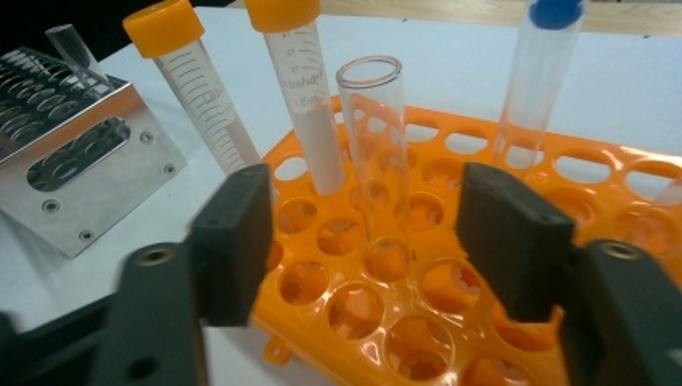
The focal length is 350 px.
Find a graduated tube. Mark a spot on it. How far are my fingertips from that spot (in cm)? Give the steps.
Where the fingertips would meet: at (368, 213), depth: about 11.2 cm
Graduated tube: at (552, 20), depth: about 8.8 cm
Ahead = object depth - fingertip depth = 8.8 - 11.2 = -2.4 cm
Right of the fingertips: about 4.5 cm
Down from the fingertips: about -5.0 cm
Straight-line distance = sqrt(ahead^2 + right^2 + down^2) = sqrt((-2.4)^2 + 4.5^2 + (-5.0)^2) = 7.1 cm
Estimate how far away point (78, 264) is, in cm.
22.9
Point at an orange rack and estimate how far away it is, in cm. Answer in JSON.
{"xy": [417, 328], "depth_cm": 10.4}
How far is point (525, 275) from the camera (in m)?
0.07
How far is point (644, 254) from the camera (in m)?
0.06
